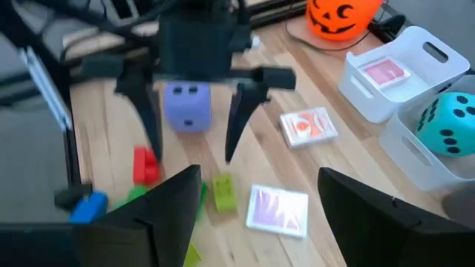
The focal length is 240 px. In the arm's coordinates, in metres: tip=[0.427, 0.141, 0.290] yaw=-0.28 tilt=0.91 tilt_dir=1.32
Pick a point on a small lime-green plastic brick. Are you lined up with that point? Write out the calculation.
Small lime-green plastic brick: pixel (222, 192)
Where the gripper would land, going straight down: (251, 249)
Offset right in the image ≈ -0.047 m
Offset up in the image ≈ 0.082 m
Image right, in the arm's axes = (cos(yaw), sin(yaw)) = (cos(-0.28), sin(-0.28)) = (0.961, -0.276)
Image up, in the arm's axes = (-sin(yaw), cos(yaw)) = (0.276, 0.961)
Move = offset right · image right + offset up · image up = -0.047 · (0.961, -0.276) + 0.082 · (0.276, 0.961) = (-0.023, 0.092) m
New position = tip + move = (0.427, 0.141) + (-0.023, 0.092) = (0.404, 0.233) m
Distance to move = √((-0.023)² + 0.092²) = 0.095 m
Lined up (within 0.02 m)? 0.095 ≥ 0.02, so no
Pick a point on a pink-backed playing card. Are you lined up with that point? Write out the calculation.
Pink-backed playing card: pixel (277, 210)
Where the gripper would land, going straight down: (251, 249)
Offset right in the image ≈ 0.041 m
Offset up in the image ≈ 0.054 m
Image right, in the arm's axes = (cos(yaw), sin(yaw)) = (cos(-0.28), sin(-0.28)) = (0.961, -0.276)
Image up, in the arm's axes = (-sin(yaw), cos(yaw)) = (0.276, 0.961)
Move = offset right · image right + offset up · image up = 0.041 · (0.961, -0.276) + 0.054 · (0.276, 0.961) = (0.054, 0.041) m
New position = tip + move = (0.427, 0.141) + (0.054, 0.041) = (0.481, 0.182) m
Distance to move = √(0.054² + 0.041²) = 0.068 m
Lined up (within 0.02 m)? 0.068 ≥ 0.02, so no
